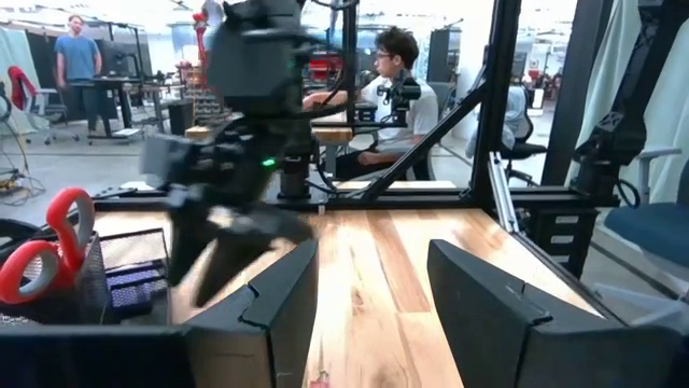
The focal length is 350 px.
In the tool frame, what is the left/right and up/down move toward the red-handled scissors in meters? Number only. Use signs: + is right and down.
-0.211, 0.067
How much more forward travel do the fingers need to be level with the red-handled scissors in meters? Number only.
0.116
